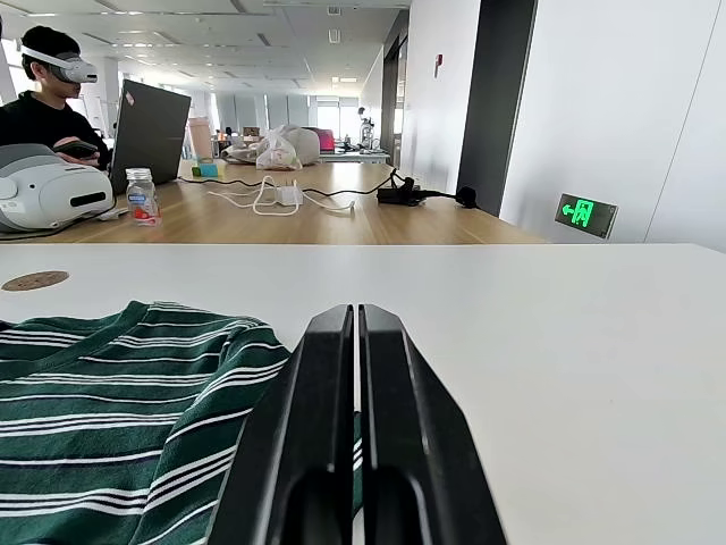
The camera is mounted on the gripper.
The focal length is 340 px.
Question: Camera distance of the surface at (129, 217)?
Answer: Approximately 57.9 centimetres.

Question: Depth to the surface at (127, 80), please.
Answer: I'd estimate 65.9 centimetres.

Question: I need to know if the surface at (425, 195) is closer than 40 centimetres to the camera.
Answer: No.

Question: Calculate the distance from the surface at (20, 198) to the surface at (127, 80).
Answer: About 37.3 centimetres, straight-line.

Question: Is the surface at (134, 83) located more distant from the camera compared to the surface at (442, 409)?
Answer: Yes.

Question: Quick one: depth of the surface at (20, 198)?
Answer: It's 42.5 centimetres away.

Question: the surface at (301, 207) further than 200 centimetres from cam
Answer: No.

Question: How far is the surface at (129, 217) to the surface at (301, 207)?
Answer: About 29.9 centimetres.

